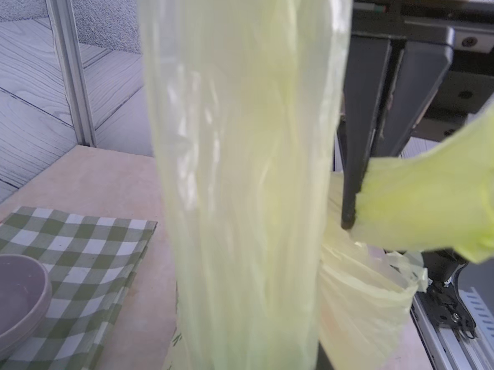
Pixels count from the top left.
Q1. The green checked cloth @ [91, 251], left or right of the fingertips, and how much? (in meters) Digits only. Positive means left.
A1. +0.253

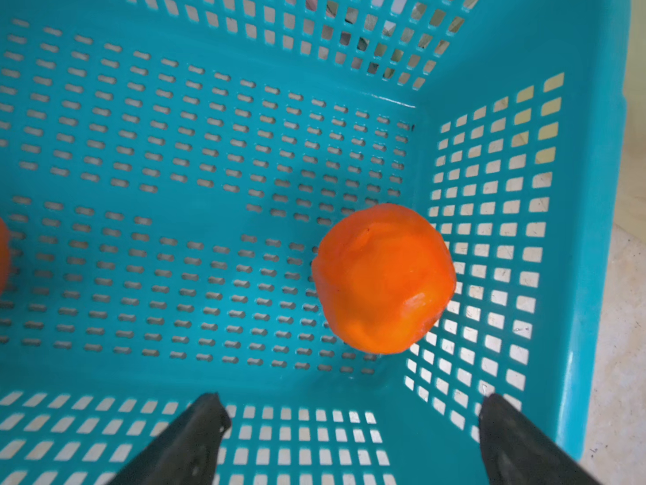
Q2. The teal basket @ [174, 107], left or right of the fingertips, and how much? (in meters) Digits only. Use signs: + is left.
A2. +0.099

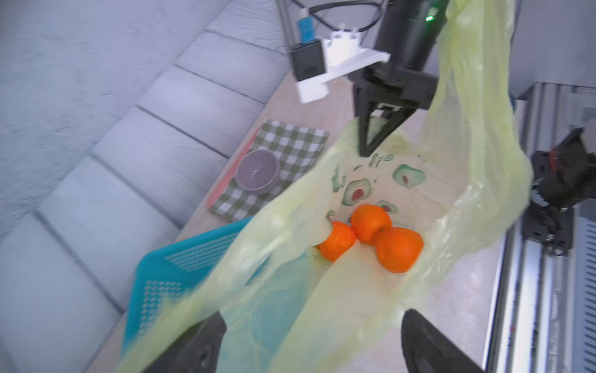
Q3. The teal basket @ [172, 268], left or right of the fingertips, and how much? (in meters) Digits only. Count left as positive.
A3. +0.277

